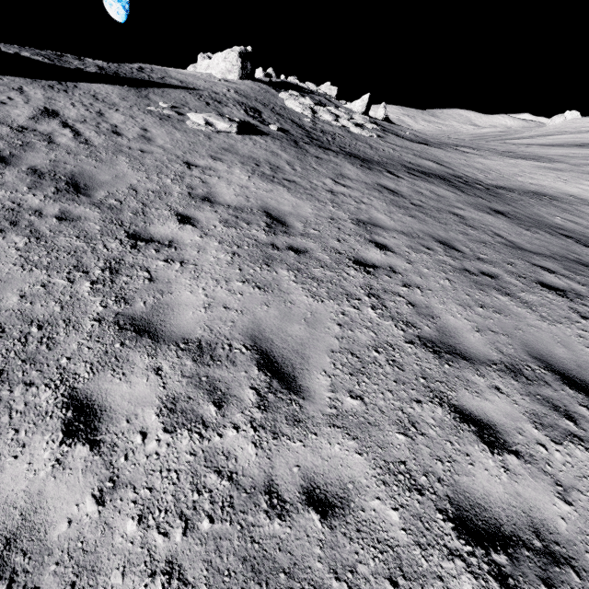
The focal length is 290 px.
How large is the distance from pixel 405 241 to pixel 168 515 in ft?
21.5

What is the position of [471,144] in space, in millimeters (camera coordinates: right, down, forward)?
(17727, -14965, 29469)

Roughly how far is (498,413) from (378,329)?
5.56 ft

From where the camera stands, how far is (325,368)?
3.58 m

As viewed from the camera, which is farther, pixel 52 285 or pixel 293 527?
pixel 52 285

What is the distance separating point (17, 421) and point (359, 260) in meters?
5.24

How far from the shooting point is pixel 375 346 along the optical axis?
402 cm

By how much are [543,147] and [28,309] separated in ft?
139

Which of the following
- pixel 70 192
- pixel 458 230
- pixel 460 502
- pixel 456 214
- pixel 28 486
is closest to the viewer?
pixel 28 486

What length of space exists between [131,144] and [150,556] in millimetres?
9621

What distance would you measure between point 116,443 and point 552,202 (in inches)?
774

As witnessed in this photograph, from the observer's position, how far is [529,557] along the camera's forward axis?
2.40m

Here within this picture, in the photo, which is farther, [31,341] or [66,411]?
[31,341]

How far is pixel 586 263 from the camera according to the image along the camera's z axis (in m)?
7.98

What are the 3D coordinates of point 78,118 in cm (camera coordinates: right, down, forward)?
(-672, -548, 916)

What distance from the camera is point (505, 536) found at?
8.18ft

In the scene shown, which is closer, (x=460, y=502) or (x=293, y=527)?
(x=293, y=527)

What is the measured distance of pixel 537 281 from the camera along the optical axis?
641 centimetres

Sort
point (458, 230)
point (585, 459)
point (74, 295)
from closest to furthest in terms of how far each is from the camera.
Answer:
point (585, 459), point (74, 295), point (458, 230)

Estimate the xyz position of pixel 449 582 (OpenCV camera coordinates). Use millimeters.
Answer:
(1160, 2151, 2203)

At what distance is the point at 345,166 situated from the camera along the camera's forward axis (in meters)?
12.0

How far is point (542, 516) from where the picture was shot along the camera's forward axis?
2650 millimetres

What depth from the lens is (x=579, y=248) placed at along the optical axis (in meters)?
9.10
